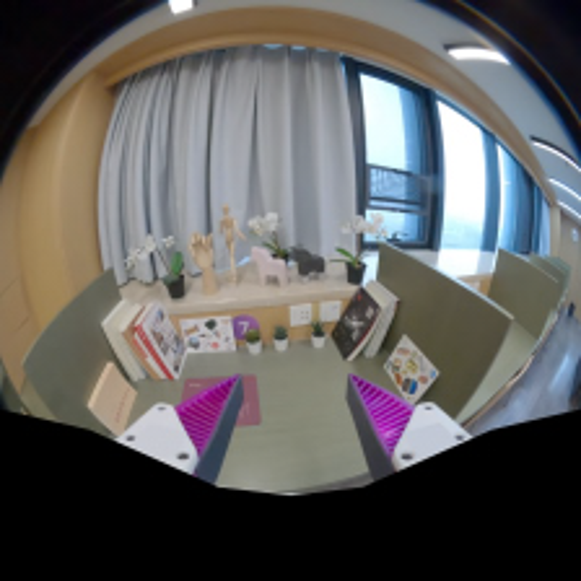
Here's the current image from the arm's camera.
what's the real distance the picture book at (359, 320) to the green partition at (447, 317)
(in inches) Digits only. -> 13.9
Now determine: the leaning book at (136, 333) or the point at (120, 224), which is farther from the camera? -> point at (120, 224)
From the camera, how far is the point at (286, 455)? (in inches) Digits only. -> 18.7
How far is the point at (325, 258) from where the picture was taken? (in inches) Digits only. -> 47.3
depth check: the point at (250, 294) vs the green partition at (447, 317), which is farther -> point at (250, 294)
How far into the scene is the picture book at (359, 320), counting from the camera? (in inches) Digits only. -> 32.0
